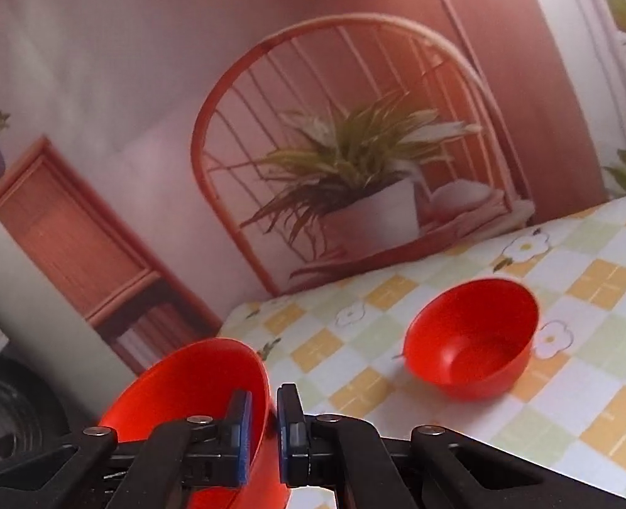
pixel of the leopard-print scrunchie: leopard-print scrunchie not visible
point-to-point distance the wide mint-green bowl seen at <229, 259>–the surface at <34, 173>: not visible
